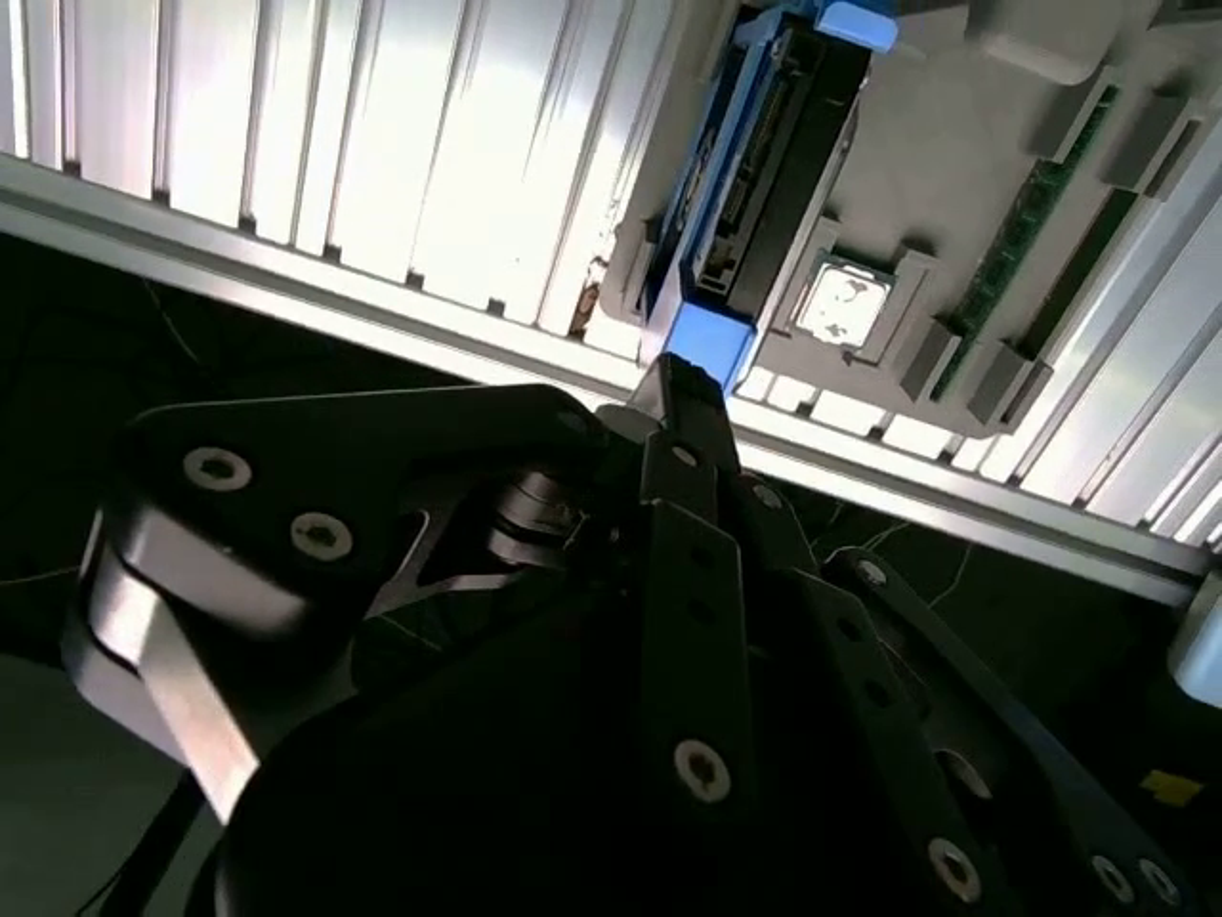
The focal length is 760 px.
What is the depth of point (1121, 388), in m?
0.366
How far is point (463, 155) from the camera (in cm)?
33.0
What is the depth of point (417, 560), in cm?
10.0
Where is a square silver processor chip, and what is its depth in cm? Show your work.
Position in the image: (846, 297)
Endpoints: (827, 341), (858, 267)
Size in pixels = sqrt((858 - 827)^2 + (341 - 267)^2) = 80 px
Actual size: about 3.4 cm
Distance = focal length * actual size / size in pixels = 760 * 3.4 / 80 = 32.3 cm
